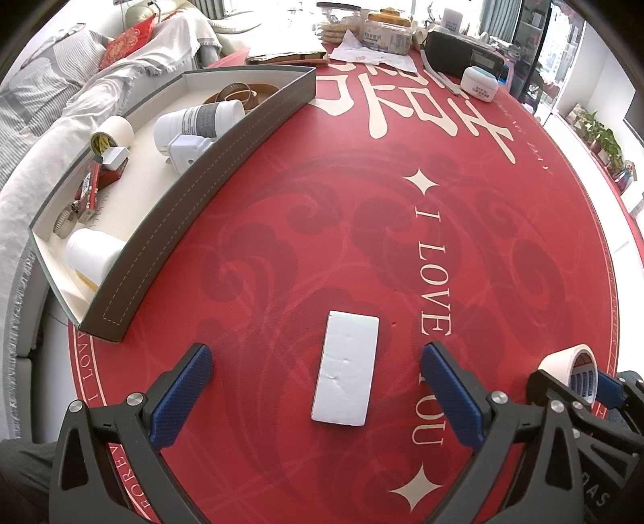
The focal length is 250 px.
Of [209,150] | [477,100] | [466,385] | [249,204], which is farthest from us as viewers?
[477,100]

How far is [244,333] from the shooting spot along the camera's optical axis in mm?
117

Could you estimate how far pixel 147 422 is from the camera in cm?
5.3

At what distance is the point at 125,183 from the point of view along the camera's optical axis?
0.165m

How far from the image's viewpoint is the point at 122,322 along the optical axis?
0.355 feet

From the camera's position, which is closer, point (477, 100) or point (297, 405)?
point (297, 405)

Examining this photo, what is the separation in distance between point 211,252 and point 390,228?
0.107 meters

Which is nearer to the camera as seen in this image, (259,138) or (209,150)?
(209,150)

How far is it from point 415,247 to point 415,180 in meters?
0.060

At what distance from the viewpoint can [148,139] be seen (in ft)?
0.641

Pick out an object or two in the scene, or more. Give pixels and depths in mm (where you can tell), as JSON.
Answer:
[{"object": "white foam block", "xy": [347, 369], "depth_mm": 100}, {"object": "long grey tray", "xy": [193, 190], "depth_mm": 129}, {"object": "white jar", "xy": [478, 84]}]

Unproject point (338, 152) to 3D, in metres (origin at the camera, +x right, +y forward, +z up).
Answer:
(0.017, 0.173, 0.094)

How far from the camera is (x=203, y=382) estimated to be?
96mm

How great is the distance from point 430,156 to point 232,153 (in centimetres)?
15.6

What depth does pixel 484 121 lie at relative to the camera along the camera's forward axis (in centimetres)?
22.0

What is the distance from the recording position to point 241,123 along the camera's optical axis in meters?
0.138

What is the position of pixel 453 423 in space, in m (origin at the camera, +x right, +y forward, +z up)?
(0.050, 0.069, -0.055)

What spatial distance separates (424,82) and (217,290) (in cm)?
39.4
